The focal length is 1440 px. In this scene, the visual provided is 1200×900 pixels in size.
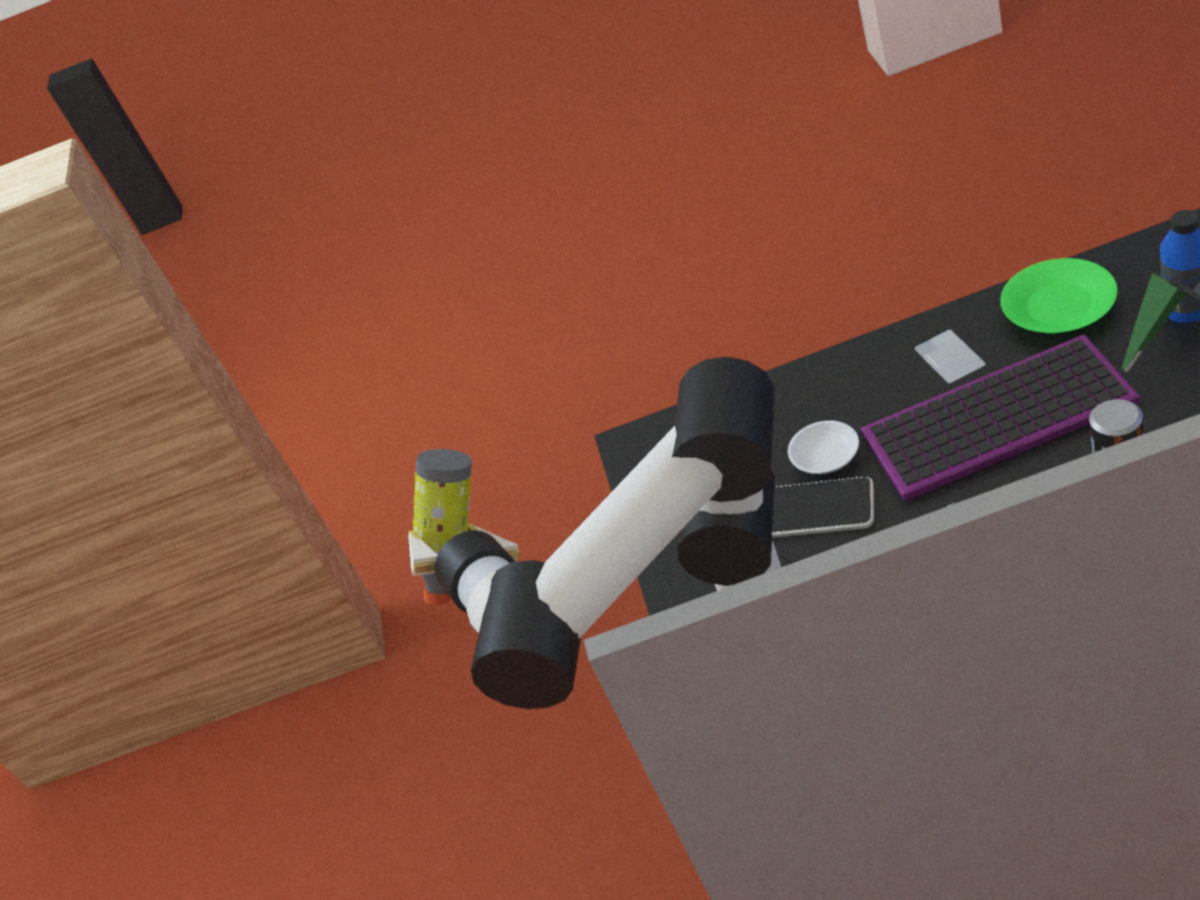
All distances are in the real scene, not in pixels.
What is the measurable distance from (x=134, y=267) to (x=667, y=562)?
915 millimetres

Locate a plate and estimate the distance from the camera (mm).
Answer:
(1058, 295), 1865 mm

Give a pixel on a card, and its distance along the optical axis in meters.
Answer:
(949, 356), 1.852 meters

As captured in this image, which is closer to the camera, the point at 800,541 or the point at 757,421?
the point at 757,421

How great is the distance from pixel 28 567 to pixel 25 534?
0.242 ft

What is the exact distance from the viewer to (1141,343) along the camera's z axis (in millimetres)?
1387

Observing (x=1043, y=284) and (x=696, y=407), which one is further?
(x=1043, y=284)

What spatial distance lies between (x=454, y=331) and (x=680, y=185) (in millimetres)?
652

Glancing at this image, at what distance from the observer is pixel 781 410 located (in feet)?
6.158

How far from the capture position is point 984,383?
178.2 centimetres

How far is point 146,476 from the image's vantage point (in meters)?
2.284

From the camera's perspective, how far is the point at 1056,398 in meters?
1.726

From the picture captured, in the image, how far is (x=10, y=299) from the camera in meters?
2.034

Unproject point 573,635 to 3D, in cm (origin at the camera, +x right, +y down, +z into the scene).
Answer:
(-2.5, 17.8, 138.3)

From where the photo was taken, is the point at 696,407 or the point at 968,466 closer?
the point at 696,407

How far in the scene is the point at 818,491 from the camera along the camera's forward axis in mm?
1748

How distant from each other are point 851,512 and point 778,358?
4.065 ft

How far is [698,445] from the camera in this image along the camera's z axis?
1.384 metres

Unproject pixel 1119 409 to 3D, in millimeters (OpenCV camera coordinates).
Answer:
(550, -43, 1530)
